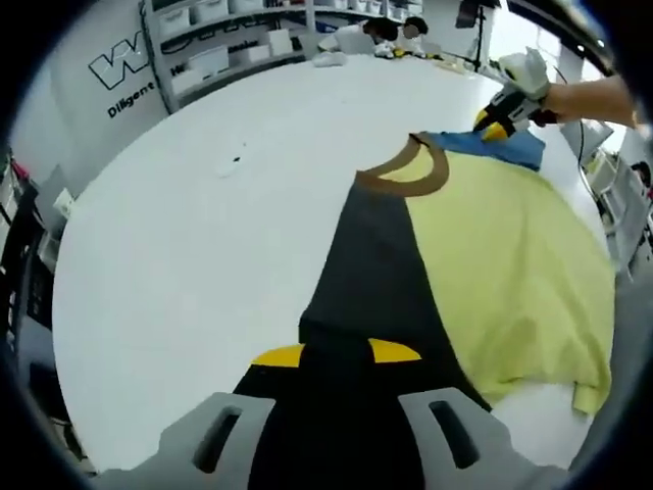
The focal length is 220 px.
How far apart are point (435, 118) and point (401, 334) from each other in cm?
35.8

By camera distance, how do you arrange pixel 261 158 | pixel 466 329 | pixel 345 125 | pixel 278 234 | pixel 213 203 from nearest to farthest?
pixel 466 329 < pixel 278 234 < pixel 213 203 < pixel 261 158 < pixel 345 125

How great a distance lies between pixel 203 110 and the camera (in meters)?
0.42

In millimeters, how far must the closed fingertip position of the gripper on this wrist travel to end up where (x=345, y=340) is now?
14

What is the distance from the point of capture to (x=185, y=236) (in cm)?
17.9

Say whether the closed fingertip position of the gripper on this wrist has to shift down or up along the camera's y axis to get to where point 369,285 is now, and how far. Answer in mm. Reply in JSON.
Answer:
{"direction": "up", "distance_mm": 24}

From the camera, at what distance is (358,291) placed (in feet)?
0.45

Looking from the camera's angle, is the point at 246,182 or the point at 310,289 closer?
the point at 310,289

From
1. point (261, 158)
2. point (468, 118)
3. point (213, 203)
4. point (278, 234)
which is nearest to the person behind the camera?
point (278, 234)

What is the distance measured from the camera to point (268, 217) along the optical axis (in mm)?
184

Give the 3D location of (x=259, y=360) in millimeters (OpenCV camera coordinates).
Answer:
(-32, 52, 84)

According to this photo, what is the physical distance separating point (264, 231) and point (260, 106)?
0.33m

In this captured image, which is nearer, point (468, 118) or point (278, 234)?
point (278, 234)

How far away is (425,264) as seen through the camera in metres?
0.15

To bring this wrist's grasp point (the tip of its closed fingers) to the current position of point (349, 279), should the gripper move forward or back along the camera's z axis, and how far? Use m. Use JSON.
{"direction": "forward", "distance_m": 0.021}

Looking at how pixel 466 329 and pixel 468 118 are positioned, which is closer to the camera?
pixel 466 329

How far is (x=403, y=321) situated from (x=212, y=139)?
36.9cm

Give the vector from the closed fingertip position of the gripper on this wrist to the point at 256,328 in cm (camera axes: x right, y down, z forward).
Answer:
(-4.7, 0.6, 0.8)

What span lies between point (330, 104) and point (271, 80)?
1.226ft

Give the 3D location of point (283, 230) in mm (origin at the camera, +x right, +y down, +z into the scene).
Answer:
(-39, -12, 175)

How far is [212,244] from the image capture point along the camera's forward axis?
0.563ft

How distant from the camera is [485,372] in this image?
100 millimetres

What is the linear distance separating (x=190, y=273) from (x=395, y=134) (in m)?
0.29

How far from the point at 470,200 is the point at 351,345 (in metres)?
0.18

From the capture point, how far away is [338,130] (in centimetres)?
26.9

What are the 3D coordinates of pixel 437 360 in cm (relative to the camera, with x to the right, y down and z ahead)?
(6.4, 7.0, 10.5)

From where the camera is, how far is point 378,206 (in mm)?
180
